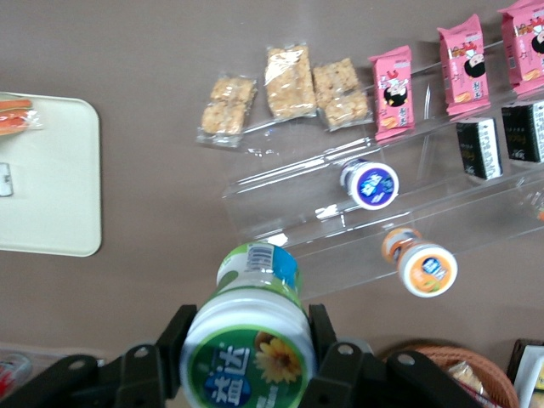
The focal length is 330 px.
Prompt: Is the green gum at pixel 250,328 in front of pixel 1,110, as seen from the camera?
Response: Yes

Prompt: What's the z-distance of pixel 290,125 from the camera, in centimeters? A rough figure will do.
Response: From where the picture was taken, pixel 290,125 is about 53 cm away.

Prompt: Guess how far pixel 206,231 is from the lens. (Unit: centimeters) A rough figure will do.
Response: Pixel 206,231 has a depth from the camera of 57 cm.

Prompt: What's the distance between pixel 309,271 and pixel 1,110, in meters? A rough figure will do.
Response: Between pixel 309,271 and pixel 1,110, the distance is 0.55 m.

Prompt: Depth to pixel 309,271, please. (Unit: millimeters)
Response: The z-distance from the camera to pixel 309,271 is 582 mm.

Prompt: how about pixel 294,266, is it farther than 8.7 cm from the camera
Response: Yes

